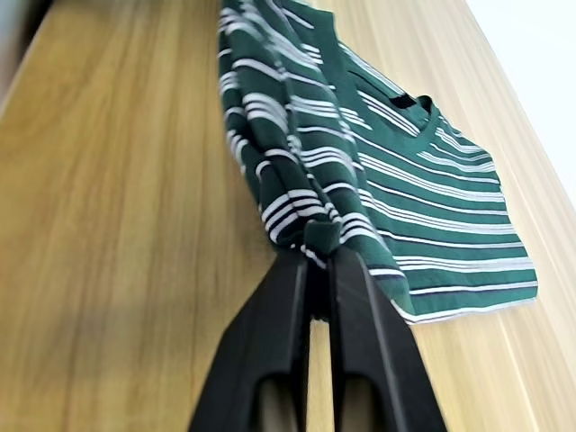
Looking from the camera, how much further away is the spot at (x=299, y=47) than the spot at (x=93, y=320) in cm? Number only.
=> 11.0
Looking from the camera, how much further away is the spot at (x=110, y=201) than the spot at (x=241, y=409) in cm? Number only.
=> 8.2
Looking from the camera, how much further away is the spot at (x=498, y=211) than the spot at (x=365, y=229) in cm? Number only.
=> 17.1
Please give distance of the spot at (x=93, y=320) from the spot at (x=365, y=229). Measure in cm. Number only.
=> 13.5
